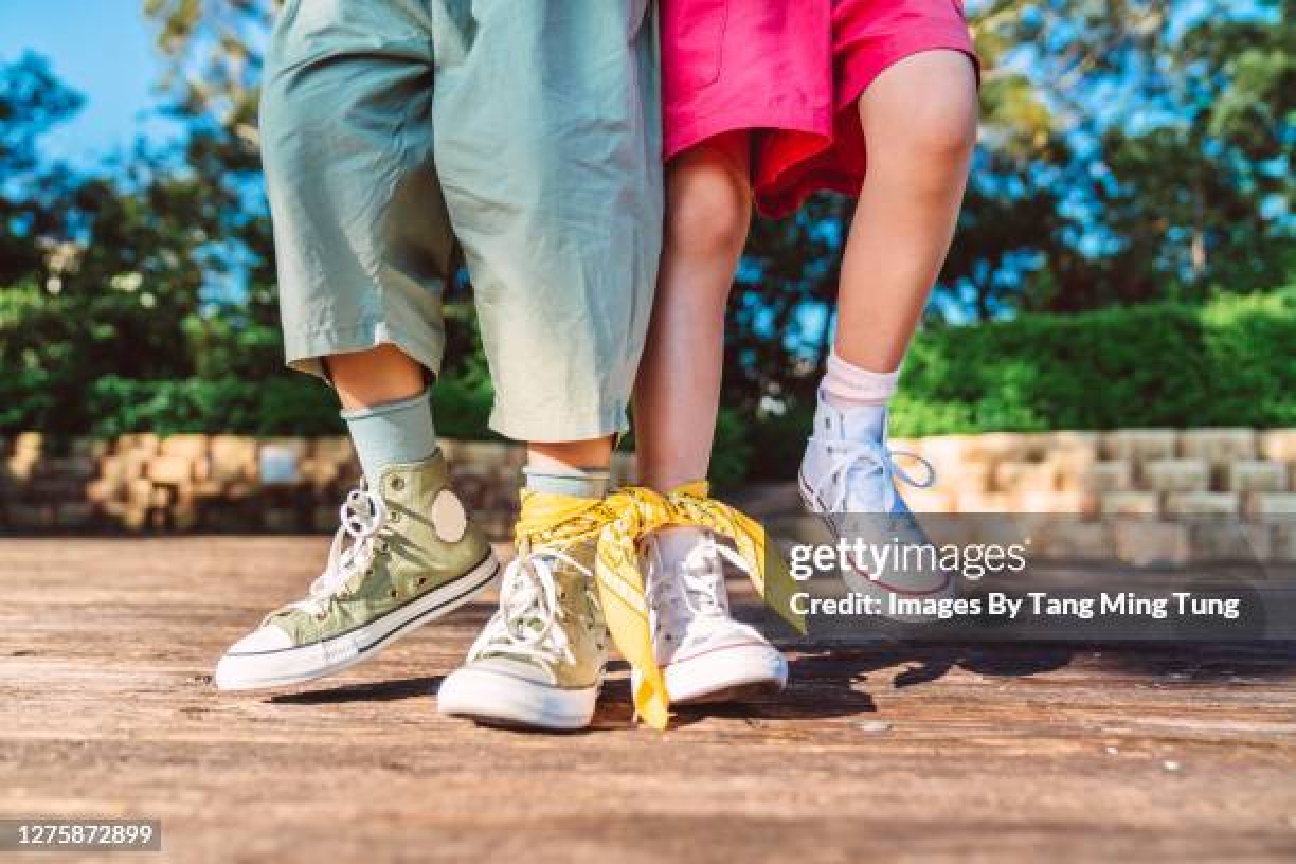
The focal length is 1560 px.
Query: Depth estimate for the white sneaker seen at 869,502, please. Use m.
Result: Maybe 1.179 m.
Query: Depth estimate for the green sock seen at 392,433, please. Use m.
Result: Maybe 1.092 m.
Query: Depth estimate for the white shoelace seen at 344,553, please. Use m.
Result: Maybe 1.089 m.
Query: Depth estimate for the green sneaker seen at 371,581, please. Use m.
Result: Maybe 1.066 m.
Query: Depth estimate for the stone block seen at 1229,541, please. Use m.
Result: Maybe 3.004 m.
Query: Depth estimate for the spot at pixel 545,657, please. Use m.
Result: Maybe 0.949 m.
